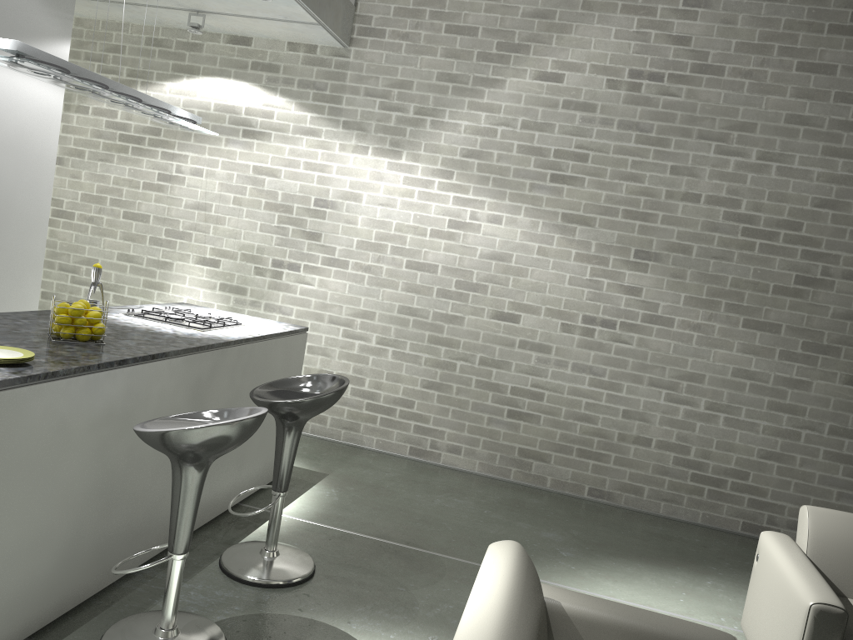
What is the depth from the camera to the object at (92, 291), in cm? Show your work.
Opposite edges: (96, 263), (101, 317)
Physical size across the line of sight ≈ 26.1 cm
Size in the image = sqrt((101 - 96)^2 + (317 - 263)^2) = 54 px
Focal length ≈ 740 px
Depth = focal length * physical size / size in the image = 740 * 26.1 / 54 = 357.7 cm
